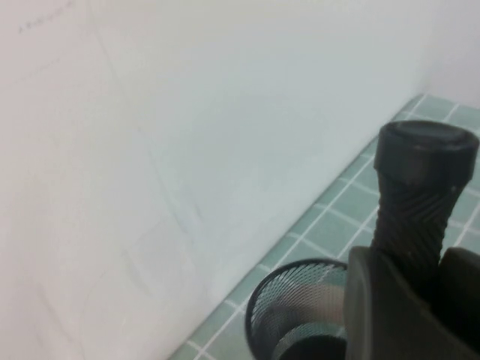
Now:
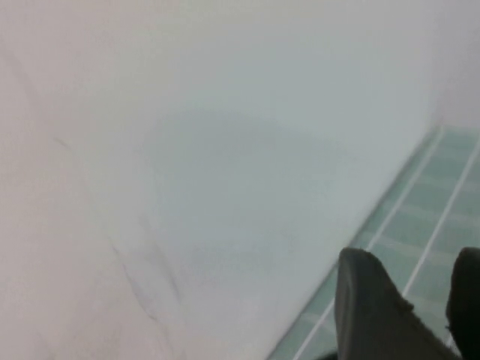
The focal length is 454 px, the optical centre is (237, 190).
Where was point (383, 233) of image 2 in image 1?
[351, 178]
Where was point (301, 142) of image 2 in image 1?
[287, 114]
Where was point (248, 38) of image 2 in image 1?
[249, 46]
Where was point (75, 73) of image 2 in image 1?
[133, 92]
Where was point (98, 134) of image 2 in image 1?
[145, 127]
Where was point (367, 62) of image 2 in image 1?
[348, 45]
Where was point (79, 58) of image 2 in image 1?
[136, 82]
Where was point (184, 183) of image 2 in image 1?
[198, 152]
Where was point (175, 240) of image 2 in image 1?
[190, 190]
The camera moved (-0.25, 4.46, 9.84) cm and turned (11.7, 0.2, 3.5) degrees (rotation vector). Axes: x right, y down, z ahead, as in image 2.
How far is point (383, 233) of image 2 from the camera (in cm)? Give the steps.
Match in image 1: (351, 178)
Lens distortion: small
With the camera's turn undone = (351, 178) rotated by (-11.7, -0.2, -3.5) degrees = (353, 264)
Parallax in y = 264 - 233 = 31 px
Pixels from centre = 264 - 190 = 74 px
Depth = (focal length * move down - pixels from centre * move ahead) / parallax = (454 * 4.46 - 74 * 9.84) / 31 = (2024.84 - 728.16) / 31 = 1296.68 / 31 = 41.8 cm
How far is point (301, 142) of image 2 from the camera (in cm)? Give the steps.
Match in image 1: (287, 114)
Lens distortion: small
With the camera's turn undone = (287, 114) rotated by (-11.7, -0.2, -3.5) degrees = (283, 205)
Parallax in y = 205 - 142 = 63 px
Pixels from centre = 205 - 190 = 15 px
Depth = (focal length * move down - pixels from centre * move ahead) / parallax = (454 * 4.46 - 15 * 9.84) / 63 = (2024.84 - 147.6) / 63 = 1877.24 / 63 = 29.8 cm
